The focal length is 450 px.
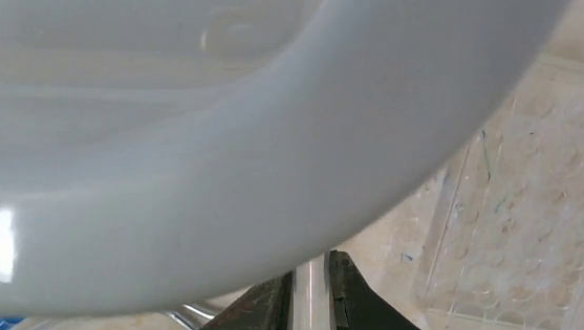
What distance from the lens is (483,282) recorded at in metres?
0.220

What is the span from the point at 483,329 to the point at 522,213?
6.5cm

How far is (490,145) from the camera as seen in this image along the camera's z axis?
0.208m

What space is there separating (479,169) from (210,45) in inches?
5.37

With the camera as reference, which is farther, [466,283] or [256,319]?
[466,283]

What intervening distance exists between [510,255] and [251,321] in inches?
6.96

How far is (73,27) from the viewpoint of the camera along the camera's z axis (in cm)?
20.9

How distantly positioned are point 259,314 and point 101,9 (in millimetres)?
171

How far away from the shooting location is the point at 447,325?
22.5 centimetres

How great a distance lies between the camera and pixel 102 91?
21.6cm

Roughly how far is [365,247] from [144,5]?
0.149 metres

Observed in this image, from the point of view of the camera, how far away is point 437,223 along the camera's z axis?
0.708 ft

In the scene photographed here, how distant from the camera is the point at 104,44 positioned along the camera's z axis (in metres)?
0.210

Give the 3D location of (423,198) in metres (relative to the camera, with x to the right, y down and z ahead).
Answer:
(0.063, 0.016, 0.214)

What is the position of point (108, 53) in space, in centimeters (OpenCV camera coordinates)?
(-8.1, -4.9, 21.1)

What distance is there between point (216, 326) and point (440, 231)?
15.9 centimetres

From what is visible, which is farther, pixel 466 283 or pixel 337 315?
pixel 466 283

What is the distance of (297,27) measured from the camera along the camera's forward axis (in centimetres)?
20.3

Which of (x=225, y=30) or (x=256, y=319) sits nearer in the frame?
(x=256, y=319)

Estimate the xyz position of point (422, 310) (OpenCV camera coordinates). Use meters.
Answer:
(0.067, 0.075, 0.225)

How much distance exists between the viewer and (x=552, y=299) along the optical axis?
0.719 feet
